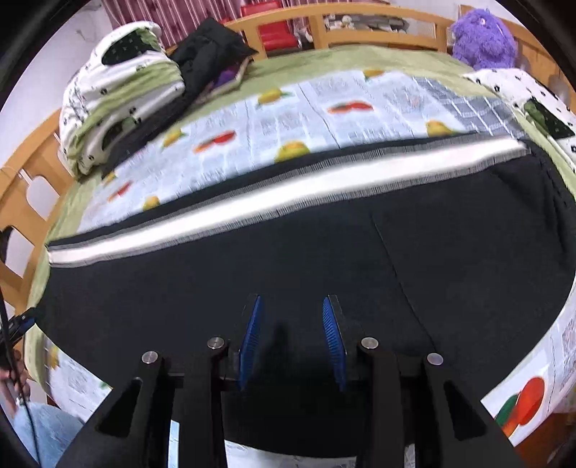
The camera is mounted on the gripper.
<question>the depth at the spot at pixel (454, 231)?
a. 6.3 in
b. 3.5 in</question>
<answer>a</answer>
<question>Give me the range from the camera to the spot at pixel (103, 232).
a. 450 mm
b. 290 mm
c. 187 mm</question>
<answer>b</answer>
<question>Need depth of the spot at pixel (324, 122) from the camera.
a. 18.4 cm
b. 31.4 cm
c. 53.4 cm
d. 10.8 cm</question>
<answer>b</answer>
